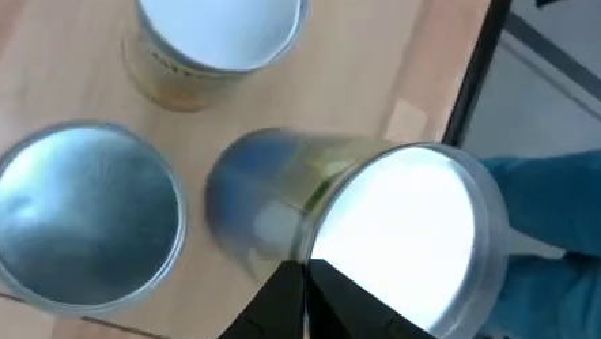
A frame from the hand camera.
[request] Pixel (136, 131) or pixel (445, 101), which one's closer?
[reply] Pixel (136, 131).
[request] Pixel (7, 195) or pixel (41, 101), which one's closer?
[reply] Pixel (7, 195).
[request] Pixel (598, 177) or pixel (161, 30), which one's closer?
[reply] Pixel (161, 30).
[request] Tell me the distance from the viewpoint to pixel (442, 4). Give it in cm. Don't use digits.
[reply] Thirty-nine centimetres.
